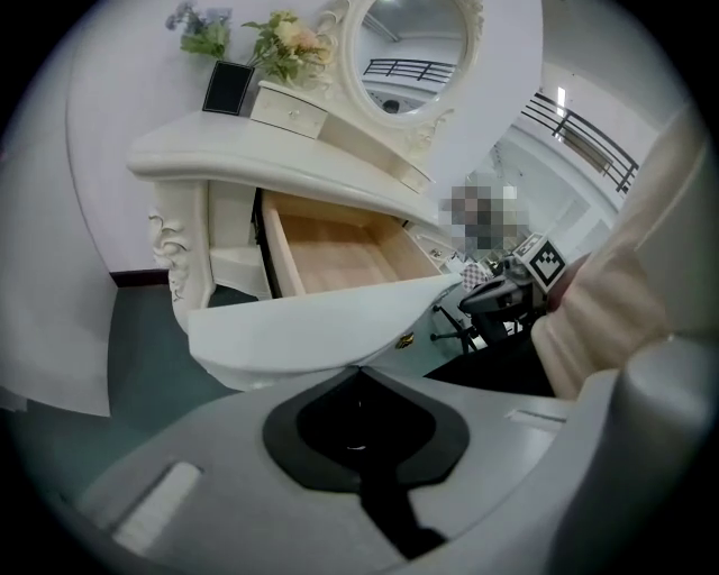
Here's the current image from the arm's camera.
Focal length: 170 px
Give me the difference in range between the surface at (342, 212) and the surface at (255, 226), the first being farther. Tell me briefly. My estimate is 161 millimetres.
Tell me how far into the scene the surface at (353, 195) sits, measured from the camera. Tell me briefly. Depth: 212 millimetres.
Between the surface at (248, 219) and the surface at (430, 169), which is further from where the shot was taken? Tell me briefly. The surface at (430, 169) is further.
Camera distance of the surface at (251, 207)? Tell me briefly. I'd say 200 millimetres.
